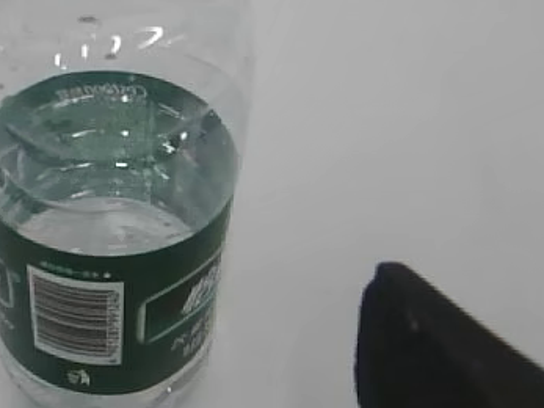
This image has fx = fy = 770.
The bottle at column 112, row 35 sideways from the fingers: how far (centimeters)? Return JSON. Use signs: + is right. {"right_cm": -1.4}
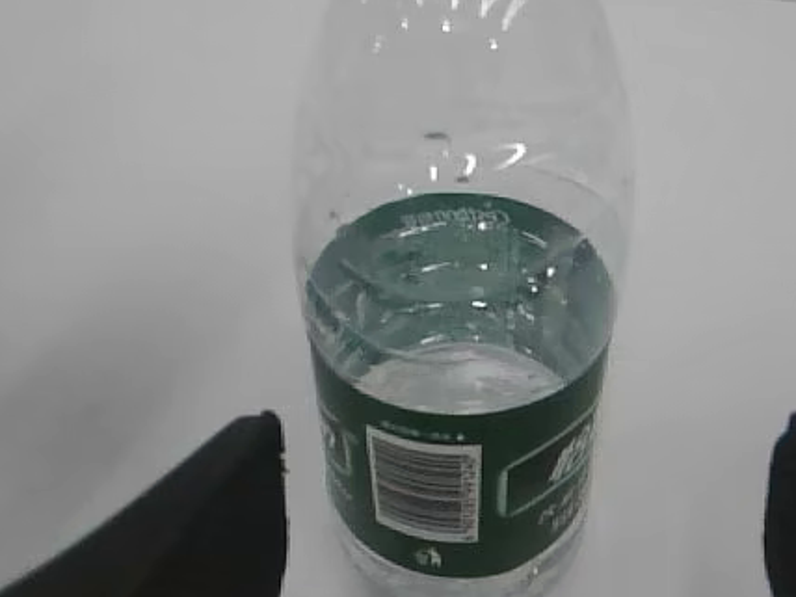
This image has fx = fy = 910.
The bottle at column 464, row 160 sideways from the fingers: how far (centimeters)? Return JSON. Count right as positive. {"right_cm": -1.8}
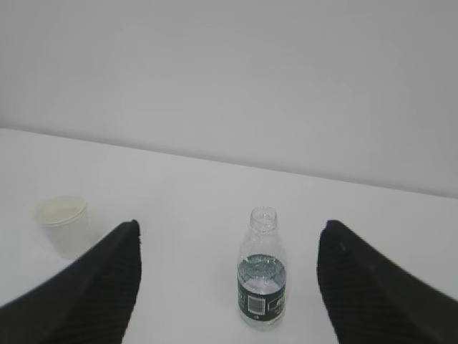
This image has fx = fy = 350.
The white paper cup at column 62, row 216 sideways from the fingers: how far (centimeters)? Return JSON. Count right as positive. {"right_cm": -21.9}
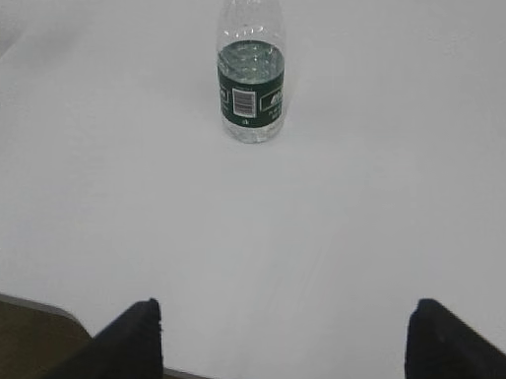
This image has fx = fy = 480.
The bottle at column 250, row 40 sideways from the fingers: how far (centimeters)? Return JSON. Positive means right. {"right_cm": -1.9}
